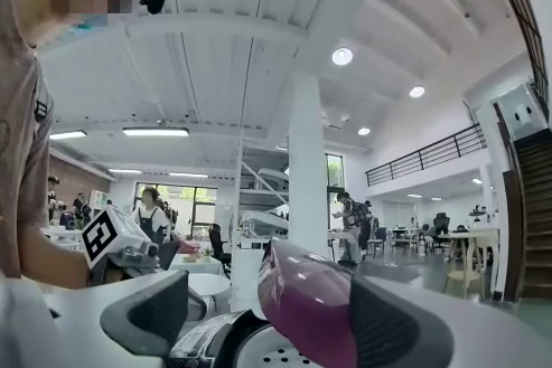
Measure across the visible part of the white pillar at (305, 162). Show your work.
True size: about 29.1 cm
Opposite edges: (290, 163), (325, 162)
Size in the image = sqrt((325 - 290)^2 + (163 - 162)^2) = 35 px
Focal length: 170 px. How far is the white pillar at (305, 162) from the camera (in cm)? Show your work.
Depth = focal length * true size / size in the image = 170 * 29.1 / 35 = 141.3 cm
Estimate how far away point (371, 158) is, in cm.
735.1
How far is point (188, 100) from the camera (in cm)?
226.3
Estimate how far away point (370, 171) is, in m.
7.345
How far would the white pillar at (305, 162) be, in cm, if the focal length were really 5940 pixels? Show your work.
Depth = focal length * true size / size in the image = 5940 * 29.1 / 35 = 4938.7 cm
